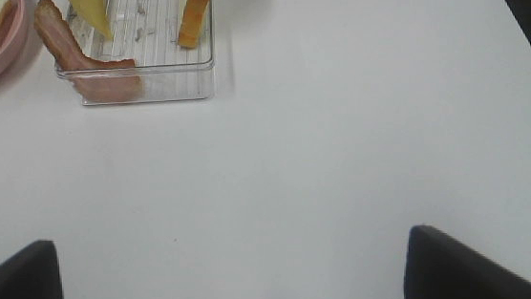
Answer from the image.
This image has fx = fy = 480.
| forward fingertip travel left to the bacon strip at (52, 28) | 29.8cm |
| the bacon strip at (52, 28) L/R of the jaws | left |
